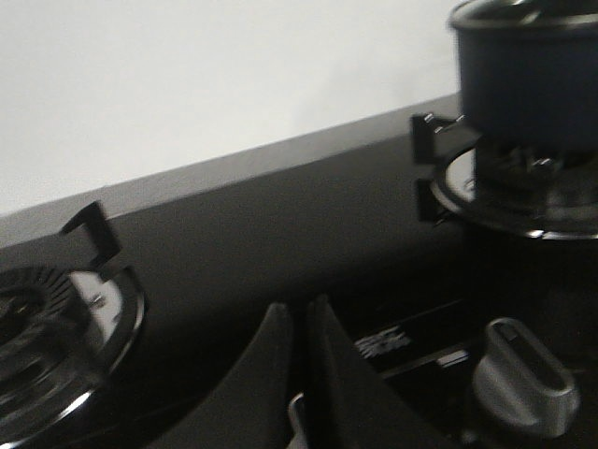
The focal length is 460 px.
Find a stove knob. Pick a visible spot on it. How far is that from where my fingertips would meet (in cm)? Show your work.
Where the fingertips would meet: at (297, 336), depth ≈ 11.6 cm
Stove knob: at (523, 379), depth ≈ 20.6 cm
Forward = object depth - fingertip depth = 20.6 - 11.6 = 9.0 cm
Right of the fingertips ≈ 10.0 cm
Down from the fingertips ≈ 4.4 cm
Straight-line distance = sqrt(forward^2 + right^2 + down^2) = sqrt(9.0^2 + 10.0^2 + 4.4^2) = 14.2 cm
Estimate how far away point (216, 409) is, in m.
0.069
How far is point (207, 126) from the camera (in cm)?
54.9
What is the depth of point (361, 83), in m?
0.588
